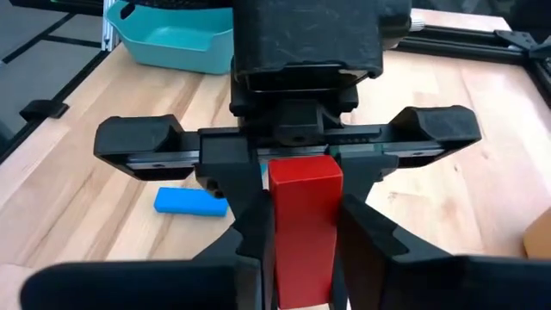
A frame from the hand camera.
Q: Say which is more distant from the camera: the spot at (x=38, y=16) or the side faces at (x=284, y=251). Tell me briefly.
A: I'd go with the spot at (x=38, y=16).
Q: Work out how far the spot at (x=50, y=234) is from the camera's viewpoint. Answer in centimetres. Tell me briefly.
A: Its depth is about 28.5 cm.
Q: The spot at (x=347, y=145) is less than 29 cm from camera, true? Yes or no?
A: Yes
